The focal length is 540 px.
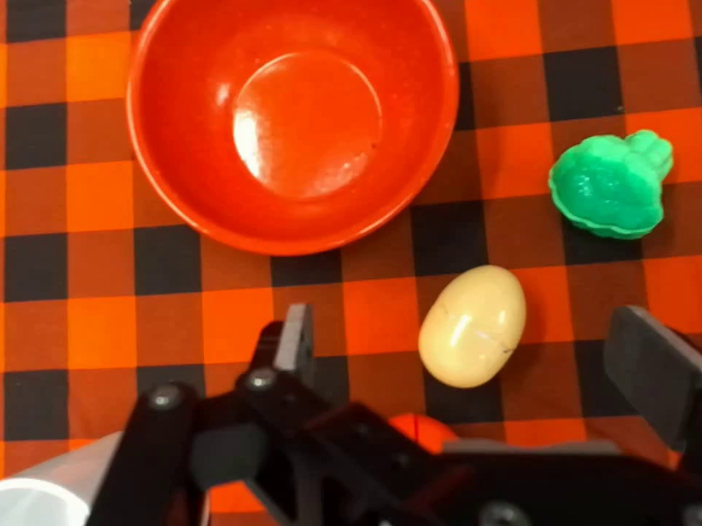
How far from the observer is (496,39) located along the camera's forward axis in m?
0.304

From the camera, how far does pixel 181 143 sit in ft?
0.939

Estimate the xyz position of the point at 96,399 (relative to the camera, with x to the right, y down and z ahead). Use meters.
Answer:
(-0.145, 0.078, 0.309)

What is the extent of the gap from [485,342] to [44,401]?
9.92 inches

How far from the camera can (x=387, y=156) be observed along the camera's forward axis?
29.1 centimetres

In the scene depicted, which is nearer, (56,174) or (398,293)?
(398,293)

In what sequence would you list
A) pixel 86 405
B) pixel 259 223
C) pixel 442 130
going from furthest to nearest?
pixel 86 405
pixel 259 223
pixel 442 130

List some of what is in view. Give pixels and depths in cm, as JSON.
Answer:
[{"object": "red bowl", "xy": [297, 125], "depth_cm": 30.8}, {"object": "loose tan egg", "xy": [472, 327], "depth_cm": 24.8}]

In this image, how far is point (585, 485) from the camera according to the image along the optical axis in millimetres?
89

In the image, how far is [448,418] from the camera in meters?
0.286

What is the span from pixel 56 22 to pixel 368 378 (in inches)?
11.43

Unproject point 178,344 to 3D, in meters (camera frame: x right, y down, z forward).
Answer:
(-0.098, 0.046, 0.306)

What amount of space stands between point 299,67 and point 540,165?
0.148 m

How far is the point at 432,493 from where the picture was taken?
7.8 cm

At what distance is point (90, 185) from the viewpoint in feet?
1.056

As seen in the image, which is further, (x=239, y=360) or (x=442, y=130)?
(x=239, y=360)

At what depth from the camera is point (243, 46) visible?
30.7 centimetres

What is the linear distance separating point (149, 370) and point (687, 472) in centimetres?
28.1
